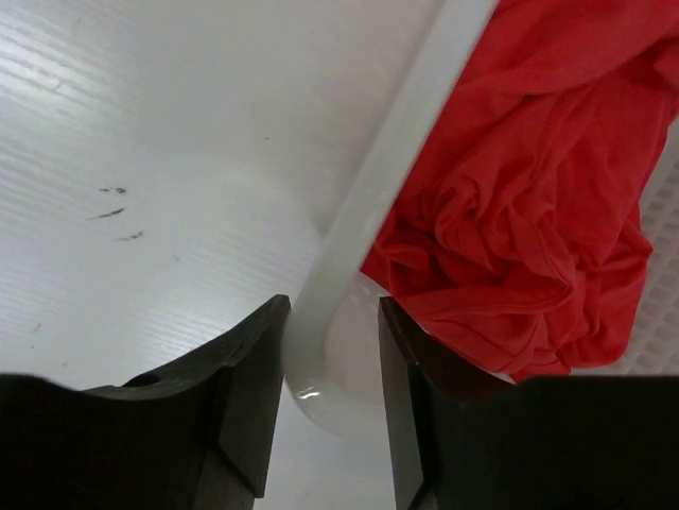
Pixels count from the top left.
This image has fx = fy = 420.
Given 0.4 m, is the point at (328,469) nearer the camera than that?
Yes.
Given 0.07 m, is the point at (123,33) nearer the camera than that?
No.
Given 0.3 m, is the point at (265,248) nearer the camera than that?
Yes.
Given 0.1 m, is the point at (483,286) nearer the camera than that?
No.
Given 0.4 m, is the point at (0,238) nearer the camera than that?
Yes.
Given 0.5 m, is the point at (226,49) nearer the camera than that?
Yes.
